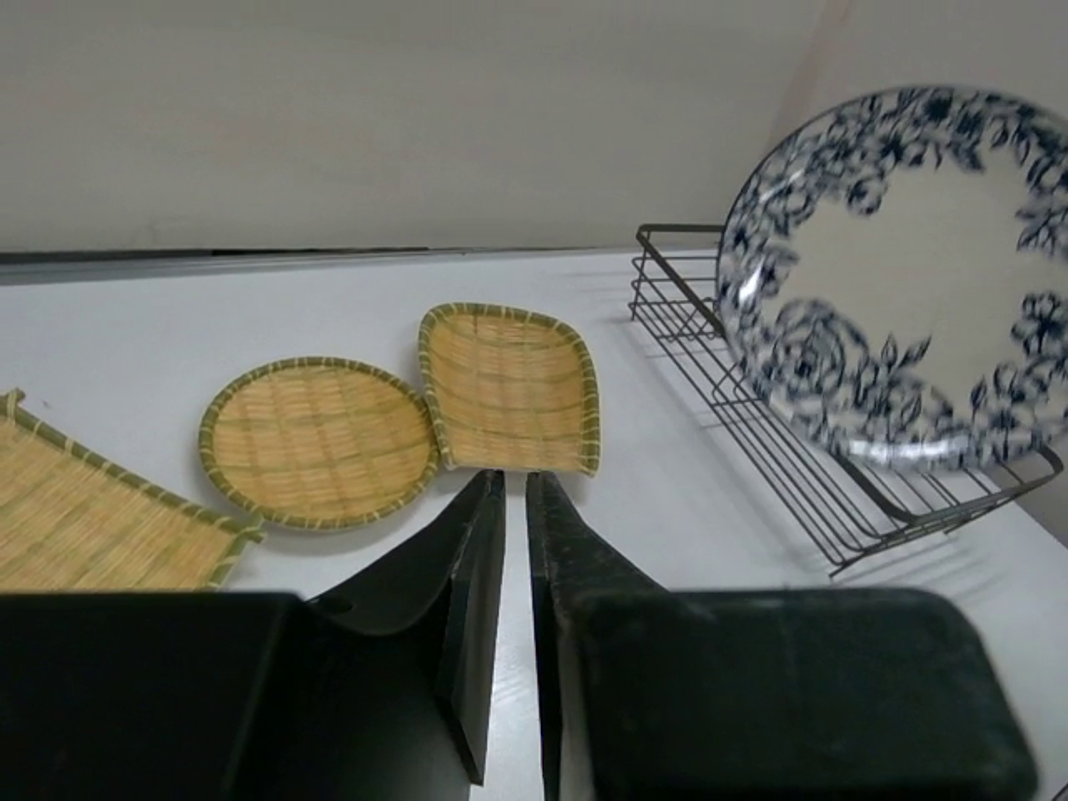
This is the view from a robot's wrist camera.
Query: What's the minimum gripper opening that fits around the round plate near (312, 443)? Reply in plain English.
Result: Maybe 172 millimeters.
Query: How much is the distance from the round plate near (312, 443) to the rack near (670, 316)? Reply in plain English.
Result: Somewhere around 480 millimeters.
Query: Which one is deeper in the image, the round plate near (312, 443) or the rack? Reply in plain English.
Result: My answer is the rack.
